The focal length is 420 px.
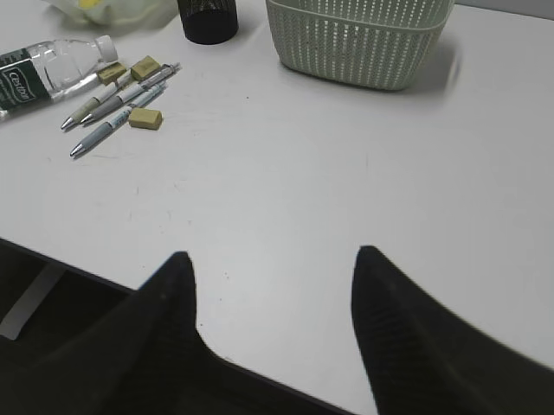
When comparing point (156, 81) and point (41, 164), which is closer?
point (41, 164)

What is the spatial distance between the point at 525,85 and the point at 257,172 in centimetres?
34.1

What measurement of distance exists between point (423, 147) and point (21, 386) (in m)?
0.447

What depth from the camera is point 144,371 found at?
0.252 feet

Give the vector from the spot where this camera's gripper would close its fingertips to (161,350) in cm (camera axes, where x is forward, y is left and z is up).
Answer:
(-3.3, 2.3, -0.7)

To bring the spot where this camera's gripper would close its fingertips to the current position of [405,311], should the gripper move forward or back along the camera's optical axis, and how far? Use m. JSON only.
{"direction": "back", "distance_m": 0.036}

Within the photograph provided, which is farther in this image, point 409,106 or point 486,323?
point 409,106

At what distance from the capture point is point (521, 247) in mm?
380

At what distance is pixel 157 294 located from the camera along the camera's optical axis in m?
0.091

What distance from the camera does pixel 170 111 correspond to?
50.8 cm

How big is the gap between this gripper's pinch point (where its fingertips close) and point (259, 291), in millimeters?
252

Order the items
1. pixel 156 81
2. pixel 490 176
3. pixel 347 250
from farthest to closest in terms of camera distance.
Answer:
1. pixel 156 81
2. pixel 490 176
3. pixel 347 250

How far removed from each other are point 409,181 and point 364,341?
13.48 inches

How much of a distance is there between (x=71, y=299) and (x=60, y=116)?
755 mm

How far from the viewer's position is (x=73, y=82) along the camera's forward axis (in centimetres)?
55.0

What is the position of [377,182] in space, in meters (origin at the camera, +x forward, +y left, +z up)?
(0.431, -0.100, 0.009)

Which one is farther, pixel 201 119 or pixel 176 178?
pixel 201 119

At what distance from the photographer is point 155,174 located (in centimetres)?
45.0

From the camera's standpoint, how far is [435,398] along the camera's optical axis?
0.221ft

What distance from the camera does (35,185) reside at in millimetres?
449

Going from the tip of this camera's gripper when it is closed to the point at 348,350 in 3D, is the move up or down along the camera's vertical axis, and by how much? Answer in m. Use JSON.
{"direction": "down", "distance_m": 0.099}

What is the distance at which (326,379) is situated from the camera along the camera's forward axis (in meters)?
0.321

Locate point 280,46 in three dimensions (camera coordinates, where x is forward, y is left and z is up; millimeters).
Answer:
(522, -1, 179)

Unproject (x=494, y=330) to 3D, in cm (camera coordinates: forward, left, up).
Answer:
(33.8, -17.0, -11.0)

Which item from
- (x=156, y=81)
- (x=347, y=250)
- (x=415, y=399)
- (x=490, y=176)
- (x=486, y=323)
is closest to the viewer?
(x=415, y=399)

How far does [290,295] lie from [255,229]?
0.242 feet

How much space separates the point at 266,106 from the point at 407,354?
44.8 centimetres
